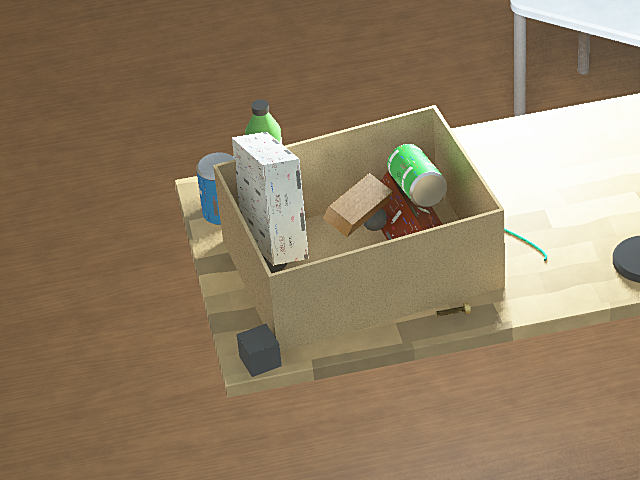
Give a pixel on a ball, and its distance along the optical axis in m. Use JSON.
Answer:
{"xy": [376, 221], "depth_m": 3.335}

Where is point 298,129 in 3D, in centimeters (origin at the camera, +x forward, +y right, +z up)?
(500.0, -5.4, 27.8)

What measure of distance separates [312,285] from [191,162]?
181.5 cm

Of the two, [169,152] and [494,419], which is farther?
[169,152]

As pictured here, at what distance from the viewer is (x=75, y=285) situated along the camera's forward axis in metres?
4.619

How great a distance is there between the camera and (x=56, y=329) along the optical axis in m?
4.512

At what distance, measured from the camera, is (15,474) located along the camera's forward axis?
13.745 ft

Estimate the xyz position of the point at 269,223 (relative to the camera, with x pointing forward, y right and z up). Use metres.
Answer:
(3.189, -0.081, 0.026)

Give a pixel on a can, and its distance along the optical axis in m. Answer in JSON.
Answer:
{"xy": [416, 175], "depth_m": 3.282}

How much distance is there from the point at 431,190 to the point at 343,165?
0.200 metres

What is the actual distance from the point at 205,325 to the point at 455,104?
0.972m

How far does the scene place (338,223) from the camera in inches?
128.88

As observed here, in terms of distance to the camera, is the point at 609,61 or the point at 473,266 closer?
the point at 473,266

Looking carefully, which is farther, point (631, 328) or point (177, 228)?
point (177, 228)

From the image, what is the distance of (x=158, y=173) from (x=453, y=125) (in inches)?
29.32

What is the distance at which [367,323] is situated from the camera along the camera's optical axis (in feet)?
10.683

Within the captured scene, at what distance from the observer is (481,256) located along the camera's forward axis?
10.658 ft

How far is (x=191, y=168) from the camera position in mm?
4912

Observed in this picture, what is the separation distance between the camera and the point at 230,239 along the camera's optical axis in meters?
3.368
